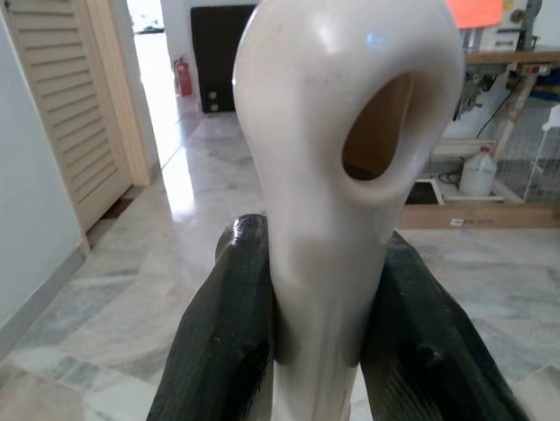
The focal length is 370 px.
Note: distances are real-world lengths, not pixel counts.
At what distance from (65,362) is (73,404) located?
14.2 cm

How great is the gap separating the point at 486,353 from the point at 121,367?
1116mm

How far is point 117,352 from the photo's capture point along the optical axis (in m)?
1.036

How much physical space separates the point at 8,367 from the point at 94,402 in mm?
299

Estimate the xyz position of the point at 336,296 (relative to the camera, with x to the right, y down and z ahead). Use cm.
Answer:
(1.0, 1.5, 6.3)

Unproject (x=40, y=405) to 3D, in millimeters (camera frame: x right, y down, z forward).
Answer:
(-588, 477, 912)

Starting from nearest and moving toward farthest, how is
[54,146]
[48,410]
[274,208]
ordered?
[274,208] < [48,410] < [54,146]

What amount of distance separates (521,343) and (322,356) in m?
1.186

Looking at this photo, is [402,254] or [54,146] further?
[54,146]

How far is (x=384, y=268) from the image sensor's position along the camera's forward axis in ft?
0.245

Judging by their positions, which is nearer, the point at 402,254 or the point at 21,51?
the point at 402,254

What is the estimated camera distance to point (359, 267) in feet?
0.198

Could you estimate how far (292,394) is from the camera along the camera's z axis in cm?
8.5

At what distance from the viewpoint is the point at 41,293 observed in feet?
3.867

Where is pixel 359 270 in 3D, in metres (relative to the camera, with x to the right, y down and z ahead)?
(0.013, 0.010, 0.061)

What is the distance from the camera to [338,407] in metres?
0.103

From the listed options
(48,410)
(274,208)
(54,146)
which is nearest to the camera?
(274,208)

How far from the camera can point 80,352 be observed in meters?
1.044

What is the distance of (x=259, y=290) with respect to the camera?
0.065 m

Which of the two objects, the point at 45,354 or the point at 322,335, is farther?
the point at 45,354

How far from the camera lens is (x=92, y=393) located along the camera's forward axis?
0.933 meters

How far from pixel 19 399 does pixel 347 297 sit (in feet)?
3.869

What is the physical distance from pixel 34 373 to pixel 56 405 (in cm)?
13.7
